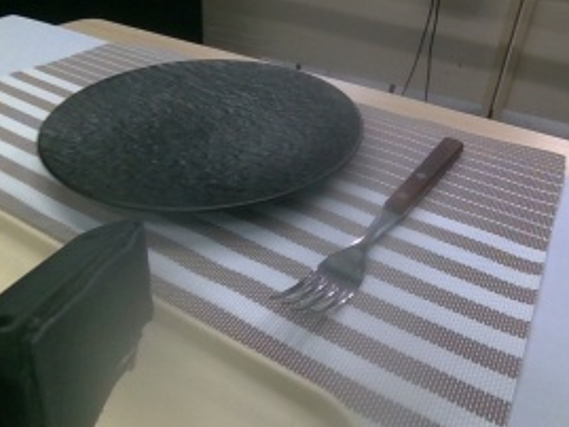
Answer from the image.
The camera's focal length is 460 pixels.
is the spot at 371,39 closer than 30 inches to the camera nope
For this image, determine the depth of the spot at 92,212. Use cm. approx. 27.0 centimetres
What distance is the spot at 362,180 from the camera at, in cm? approx. 29.5 centimetres
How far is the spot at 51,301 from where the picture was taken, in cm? approx. 6.6 centimetres
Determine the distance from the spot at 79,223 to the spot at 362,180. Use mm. approx. 168 millimetres
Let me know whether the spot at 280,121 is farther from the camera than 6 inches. yep
